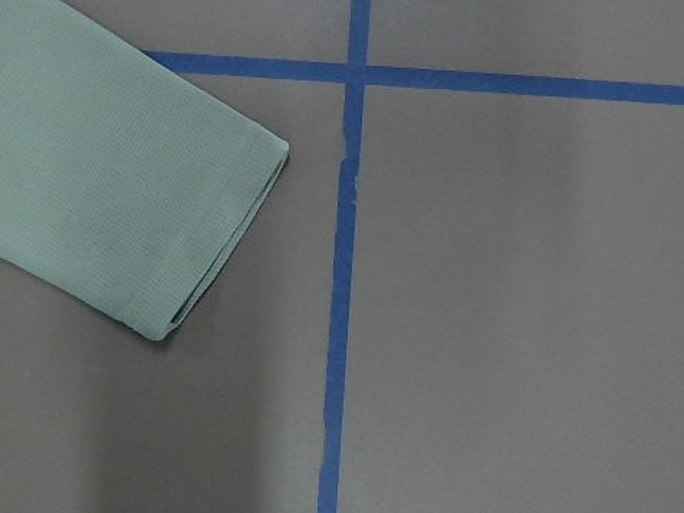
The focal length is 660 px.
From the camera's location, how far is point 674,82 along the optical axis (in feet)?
1.132

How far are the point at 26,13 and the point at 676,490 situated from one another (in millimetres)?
423

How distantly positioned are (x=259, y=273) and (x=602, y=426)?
0.648ft

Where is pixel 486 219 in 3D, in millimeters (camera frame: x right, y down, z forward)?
(76, -20, 347)

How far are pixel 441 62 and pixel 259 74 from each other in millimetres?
96

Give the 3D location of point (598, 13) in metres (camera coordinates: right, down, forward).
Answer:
(0.135, -0.128, 0.347)

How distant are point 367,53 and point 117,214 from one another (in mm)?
156

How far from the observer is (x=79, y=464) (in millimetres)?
352

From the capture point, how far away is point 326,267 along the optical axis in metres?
0.349

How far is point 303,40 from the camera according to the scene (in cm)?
35.1

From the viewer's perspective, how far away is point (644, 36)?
34.6 centimetres

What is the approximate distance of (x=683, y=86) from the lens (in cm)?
34.5

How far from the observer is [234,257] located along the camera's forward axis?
0.352 metres

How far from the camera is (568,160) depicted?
1.135 ft

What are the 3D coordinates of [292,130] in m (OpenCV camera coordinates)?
(-0.026, -0.066, 0.351)

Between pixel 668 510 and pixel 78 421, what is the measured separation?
31.4cm

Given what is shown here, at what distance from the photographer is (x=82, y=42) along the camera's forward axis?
354 mm

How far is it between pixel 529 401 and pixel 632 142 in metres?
0.147
